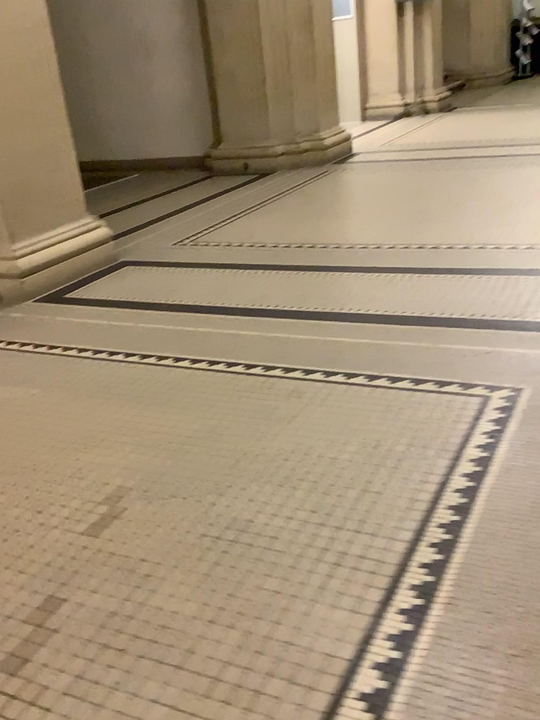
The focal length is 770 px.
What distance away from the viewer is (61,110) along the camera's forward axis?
168 inches

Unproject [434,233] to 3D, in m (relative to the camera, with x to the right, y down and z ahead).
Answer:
(0.92, -0.71, 4.36)

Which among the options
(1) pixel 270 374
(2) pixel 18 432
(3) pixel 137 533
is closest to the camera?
(3) pixel 137 533

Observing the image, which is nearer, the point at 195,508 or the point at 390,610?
the point at 390,610

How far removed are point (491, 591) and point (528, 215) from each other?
3432 mm

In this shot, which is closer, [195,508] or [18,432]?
[195,508]

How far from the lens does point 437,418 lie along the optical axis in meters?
2.32

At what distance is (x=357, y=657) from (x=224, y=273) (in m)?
2.90

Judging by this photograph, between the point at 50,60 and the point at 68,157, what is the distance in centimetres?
56

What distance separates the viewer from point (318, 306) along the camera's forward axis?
3457mm

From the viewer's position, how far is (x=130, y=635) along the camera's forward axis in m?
1.56

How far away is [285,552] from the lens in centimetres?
177

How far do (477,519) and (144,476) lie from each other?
0.92 meters

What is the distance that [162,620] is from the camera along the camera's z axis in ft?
5.23

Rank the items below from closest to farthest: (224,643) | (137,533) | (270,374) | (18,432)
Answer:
(224,643), (137,533), (18,432), (270,374)

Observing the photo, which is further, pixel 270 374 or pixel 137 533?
pixel 270 374

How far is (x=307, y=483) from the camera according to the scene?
80.6 inches

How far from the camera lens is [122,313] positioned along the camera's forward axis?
3.64 m

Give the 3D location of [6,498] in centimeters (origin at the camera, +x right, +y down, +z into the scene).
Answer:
(-74, 39, 214)

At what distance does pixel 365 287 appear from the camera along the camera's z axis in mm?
3640

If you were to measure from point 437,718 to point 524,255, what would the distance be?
293 centimetres

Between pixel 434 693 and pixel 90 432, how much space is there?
147cm

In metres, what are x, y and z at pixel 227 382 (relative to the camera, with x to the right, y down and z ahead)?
(-0.15, 0.08, 2.75)
